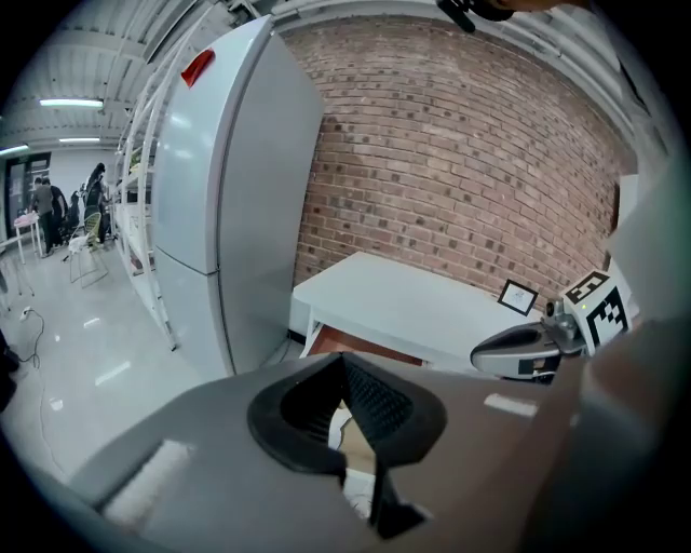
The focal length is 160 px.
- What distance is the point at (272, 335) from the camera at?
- Around 90.5 centimetres.
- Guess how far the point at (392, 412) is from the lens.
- Around 6.1 centimetres.
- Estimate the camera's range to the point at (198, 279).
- Around 40.3 centimetres.
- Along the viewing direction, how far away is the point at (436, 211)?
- Around 70.1 centimetres.
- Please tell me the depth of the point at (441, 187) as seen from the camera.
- Around 66.3 centimetres.
